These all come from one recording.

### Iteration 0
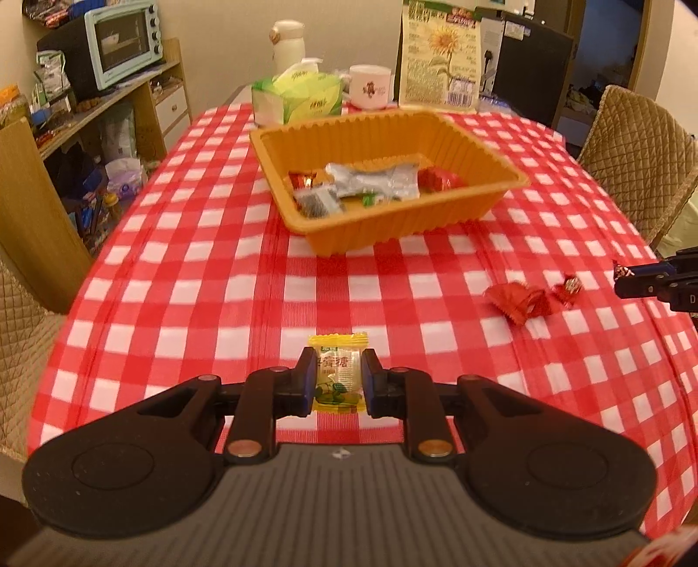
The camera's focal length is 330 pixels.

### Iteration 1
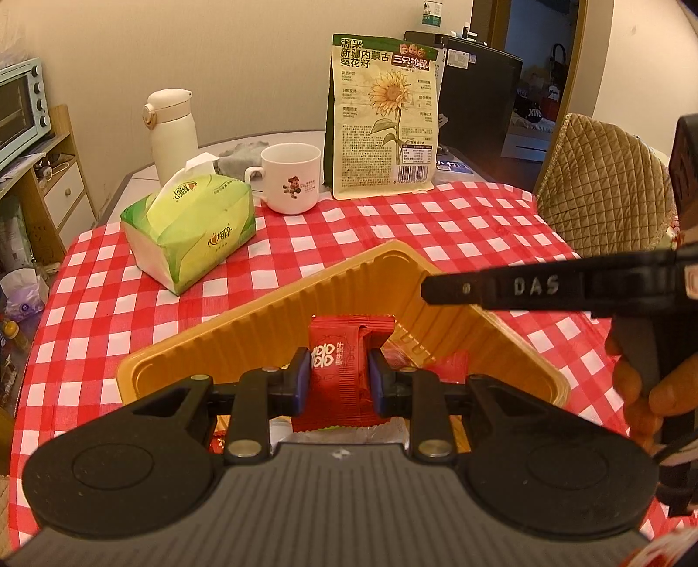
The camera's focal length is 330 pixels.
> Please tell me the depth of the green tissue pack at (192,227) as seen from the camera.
0.308 meters
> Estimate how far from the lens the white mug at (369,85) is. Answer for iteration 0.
0.551 meters
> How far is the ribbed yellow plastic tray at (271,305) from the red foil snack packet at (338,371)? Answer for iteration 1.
0.123 meters
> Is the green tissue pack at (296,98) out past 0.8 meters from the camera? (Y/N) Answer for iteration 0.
N
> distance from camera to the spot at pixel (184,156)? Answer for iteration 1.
0.390 meters
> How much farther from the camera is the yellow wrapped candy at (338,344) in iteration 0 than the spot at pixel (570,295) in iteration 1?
0.058 meters
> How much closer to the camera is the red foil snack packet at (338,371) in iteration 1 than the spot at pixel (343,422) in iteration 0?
0.075 meters
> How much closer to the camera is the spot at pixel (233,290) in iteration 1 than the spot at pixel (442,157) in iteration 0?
0.088 meters
